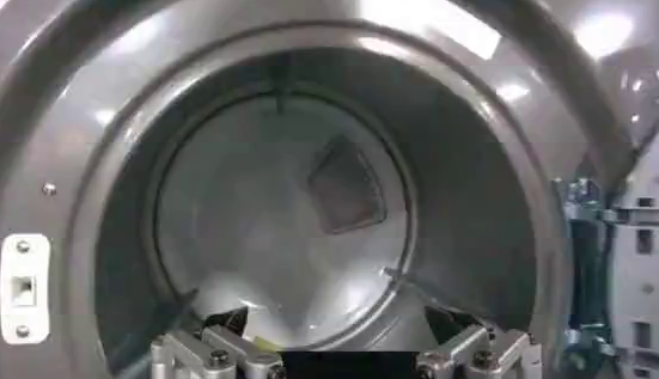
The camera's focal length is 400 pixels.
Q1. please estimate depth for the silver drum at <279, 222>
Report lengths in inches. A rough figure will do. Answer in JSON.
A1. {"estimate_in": 2}

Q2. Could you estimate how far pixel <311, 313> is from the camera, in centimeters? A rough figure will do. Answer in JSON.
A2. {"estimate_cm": 6}

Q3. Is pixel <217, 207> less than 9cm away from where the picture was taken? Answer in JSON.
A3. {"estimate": true}

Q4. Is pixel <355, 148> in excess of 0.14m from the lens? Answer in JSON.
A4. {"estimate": false}

